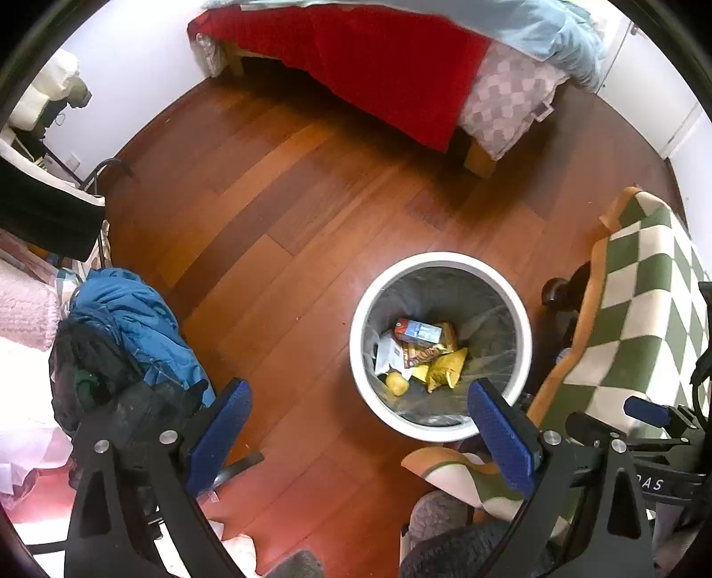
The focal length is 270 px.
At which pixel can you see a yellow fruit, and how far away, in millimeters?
(395, 383), 477 millimeters

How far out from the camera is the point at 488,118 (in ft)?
1.497

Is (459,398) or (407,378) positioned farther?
(407,378)

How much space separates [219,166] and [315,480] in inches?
38.45

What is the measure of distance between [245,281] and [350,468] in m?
0.508

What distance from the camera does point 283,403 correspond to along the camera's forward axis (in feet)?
1.828

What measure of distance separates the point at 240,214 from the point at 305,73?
0.852m

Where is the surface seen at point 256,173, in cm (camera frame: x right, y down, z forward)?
(-32.3, -40.2, 74.2)

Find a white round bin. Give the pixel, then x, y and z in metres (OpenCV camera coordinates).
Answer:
[525,329], at (0.224, 0.037, 0.317)

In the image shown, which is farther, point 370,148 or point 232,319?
point 370,148

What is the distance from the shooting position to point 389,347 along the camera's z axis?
0.521 meters

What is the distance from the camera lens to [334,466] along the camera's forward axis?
515 millimetres

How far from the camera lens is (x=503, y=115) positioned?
42.7cm

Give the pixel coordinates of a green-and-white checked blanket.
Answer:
(631, 320)

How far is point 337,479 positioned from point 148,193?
44.78 inches

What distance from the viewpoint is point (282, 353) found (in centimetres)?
58.9

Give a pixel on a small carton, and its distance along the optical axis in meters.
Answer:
(418, 331), 0.488 meters

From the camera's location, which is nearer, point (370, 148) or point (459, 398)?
point (459, 398)

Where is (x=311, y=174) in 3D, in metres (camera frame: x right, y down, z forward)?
(-0.139, -0.371, 0.728)

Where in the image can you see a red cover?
(378, 66)

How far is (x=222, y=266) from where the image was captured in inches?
25.74

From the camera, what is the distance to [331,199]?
27.55 inches
